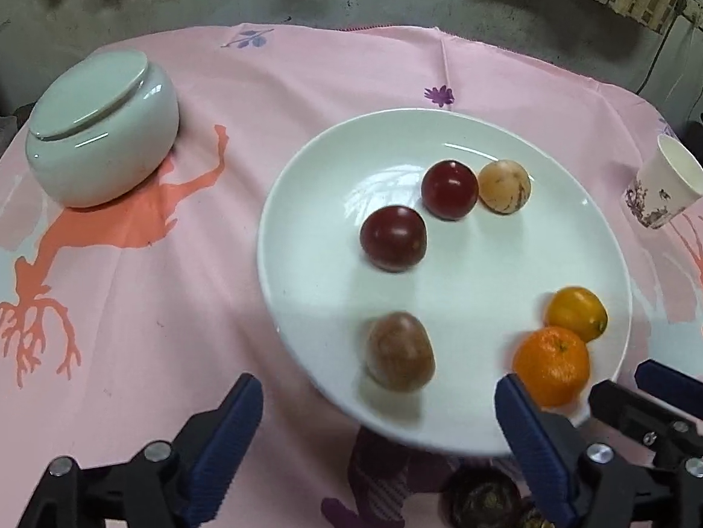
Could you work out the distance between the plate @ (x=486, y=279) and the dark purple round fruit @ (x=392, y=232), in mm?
That's roughly 81 millimetres.

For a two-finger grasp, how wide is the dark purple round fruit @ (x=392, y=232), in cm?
Just about 4 centimetres.

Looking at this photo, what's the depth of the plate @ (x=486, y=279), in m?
Somewhere near 0.24 metres.

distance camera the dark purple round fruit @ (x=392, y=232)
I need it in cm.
Roughly 20 centimetres.

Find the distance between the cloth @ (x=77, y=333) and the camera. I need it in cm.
The camera is 18 centimetres from the cloth @ (x=77, y=333).

